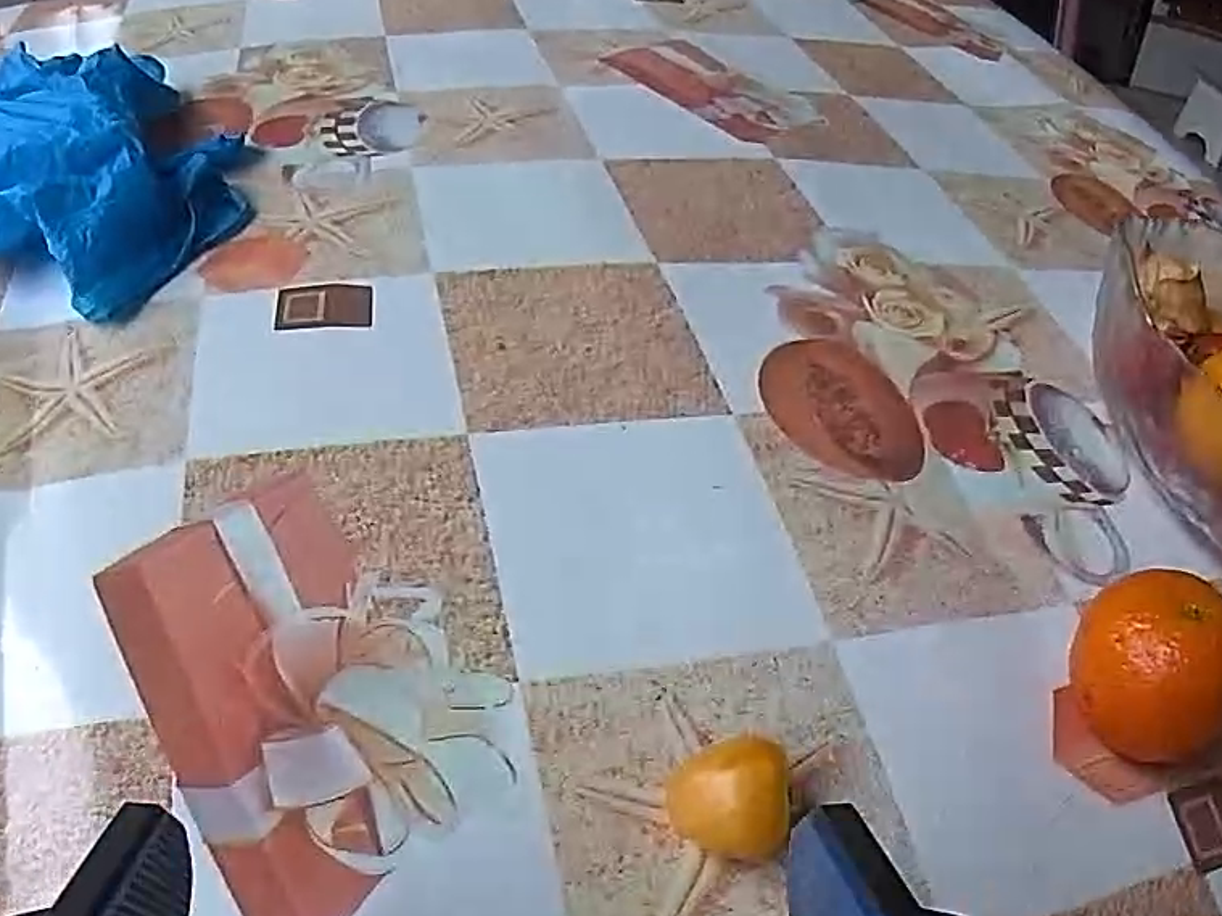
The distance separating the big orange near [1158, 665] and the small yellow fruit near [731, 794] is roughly 90 mm.
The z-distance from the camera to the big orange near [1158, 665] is 156 mm.
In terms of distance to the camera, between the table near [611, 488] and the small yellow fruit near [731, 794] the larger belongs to the table.
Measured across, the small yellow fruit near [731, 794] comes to 21 mm.
